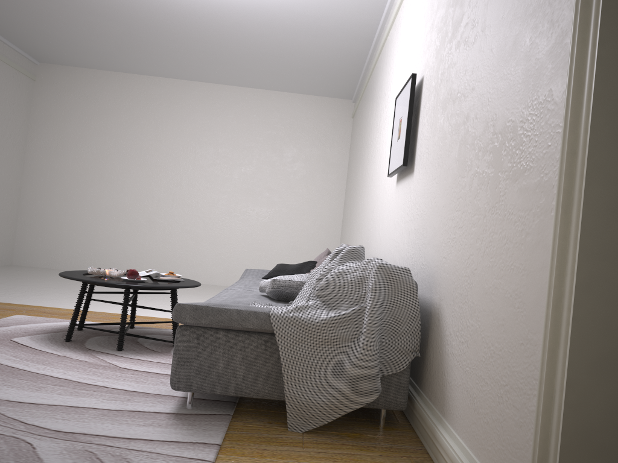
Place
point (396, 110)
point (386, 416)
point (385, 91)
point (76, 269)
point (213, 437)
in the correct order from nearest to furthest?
point (213, 437)
point (386, 416)
point (396, 110)
point (385, 91)
point (76, 269)

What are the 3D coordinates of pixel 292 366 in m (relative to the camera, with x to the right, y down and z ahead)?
(-0.16, 0.59, 2.32)

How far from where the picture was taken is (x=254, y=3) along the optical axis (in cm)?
548

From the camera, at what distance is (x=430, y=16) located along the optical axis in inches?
128

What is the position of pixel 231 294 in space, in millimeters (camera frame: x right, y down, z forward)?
(-609, 385, 3293)

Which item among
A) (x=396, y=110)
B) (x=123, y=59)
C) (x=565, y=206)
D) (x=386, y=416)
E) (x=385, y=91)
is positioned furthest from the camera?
(x=123, y=59)

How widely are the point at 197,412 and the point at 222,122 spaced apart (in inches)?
268

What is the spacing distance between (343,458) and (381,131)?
3457mm

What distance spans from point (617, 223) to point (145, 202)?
8108 millimetres

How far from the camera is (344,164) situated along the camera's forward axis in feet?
28.5

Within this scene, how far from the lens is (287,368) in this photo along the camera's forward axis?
7.61 ft

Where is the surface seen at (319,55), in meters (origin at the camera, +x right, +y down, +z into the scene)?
(-0.14, -2.25, 6.79)

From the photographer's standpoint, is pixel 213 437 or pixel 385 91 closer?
pixel 213 437

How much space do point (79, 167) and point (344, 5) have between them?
5.31 m

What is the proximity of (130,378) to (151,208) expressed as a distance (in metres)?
6.07

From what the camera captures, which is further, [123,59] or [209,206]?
[209,206]

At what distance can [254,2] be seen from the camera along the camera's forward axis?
5.45 metres

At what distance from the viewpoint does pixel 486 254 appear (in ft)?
6.02

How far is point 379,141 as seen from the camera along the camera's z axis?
5.04m

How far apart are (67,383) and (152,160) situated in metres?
6.38

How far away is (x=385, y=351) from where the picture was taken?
2403mm

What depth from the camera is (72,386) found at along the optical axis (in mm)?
2567

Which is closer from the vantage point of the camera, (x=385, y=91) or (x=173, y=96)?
(x=385, y=91)
